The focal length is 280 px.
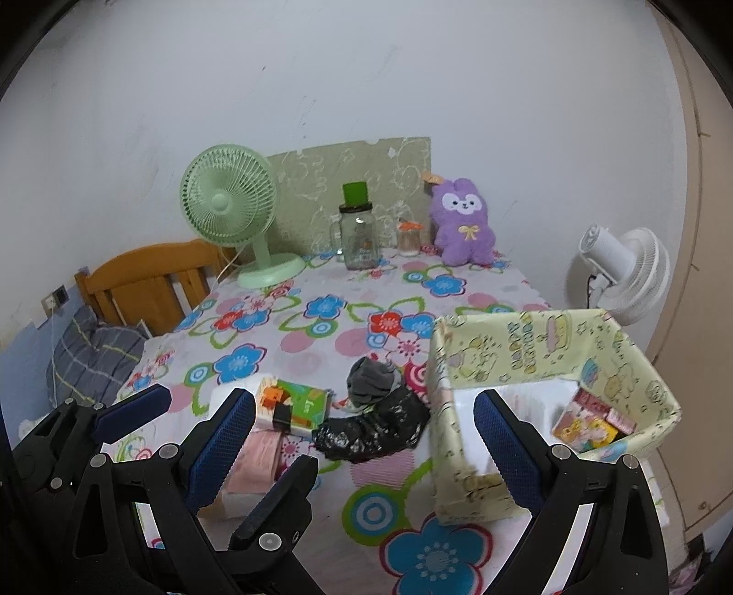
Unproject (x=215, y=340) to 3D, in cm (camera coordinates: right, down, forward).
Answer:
(-25.6, 4.6, 43.5)

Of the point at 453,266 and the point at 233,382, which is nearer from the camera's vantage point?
the point at 233,382

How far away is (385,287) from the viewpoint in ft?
1.71

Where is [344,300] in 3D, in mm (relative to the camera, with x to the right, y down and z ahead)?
(-34, -23, 494)

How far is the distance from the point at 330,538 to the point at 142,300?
1063 millimetres

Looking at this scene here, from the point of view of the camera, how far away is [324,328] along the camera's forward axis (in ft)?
1.41

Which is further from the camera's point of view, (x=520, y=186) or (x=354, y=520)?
(x=520, y=186)

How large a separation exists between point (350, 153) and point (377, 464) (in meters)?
0.65

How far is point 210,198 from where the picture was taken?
0.45 meters

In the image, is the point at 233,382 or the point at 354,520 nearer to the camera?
the point at 354,520

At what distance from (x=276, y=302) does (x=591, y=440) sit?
1.730ft

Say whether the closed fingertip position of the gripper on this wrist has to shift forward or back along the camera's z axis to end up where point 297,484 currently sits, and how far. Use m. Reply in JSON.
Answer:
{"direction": "back", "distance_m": 0.041}

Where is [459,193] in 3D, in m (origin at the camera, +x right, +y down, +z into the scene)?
(0.216, -0.275, 0.576)

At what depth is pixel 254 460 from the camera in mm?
220

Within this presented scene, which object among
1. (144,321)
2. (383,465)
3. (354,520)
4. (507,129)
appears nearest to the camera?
(354,520)

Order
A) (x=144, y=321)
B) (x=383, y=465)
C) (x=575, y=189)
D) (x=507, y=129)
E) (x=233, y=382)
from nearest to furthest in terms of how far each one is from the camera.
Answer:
(x=383, y=465)
(x=233, y=382)
(x=507, y=129)
(x=575, y=189)
(x=144, y=321)

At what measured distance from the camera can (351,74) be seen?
0.49m

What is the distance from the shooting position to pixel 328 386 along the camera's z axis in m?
0.32

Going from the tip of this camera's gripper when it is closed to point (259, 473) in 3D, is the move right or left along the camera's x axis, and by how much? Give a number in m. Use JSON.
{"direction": "left", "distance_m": 0.092}

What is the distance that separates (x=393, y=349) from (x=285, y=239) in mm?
507

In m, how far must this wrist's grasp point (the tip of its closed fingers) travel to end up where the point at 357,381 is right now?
0.14

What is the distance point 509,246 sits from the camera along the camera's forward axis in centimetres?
68.8

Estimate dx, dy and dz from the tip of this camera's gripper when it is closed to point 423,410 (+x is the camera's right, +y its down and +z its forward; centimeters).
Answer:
(5.1, 4.9, 10.7)

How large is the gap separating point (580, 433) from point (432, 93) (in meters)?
0.71

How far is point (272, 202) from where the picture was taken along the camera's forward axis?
0.49 metres

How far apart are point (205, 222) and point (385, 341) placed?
0.42 metres

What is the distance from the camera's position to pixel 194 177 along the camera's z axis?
43.1cm
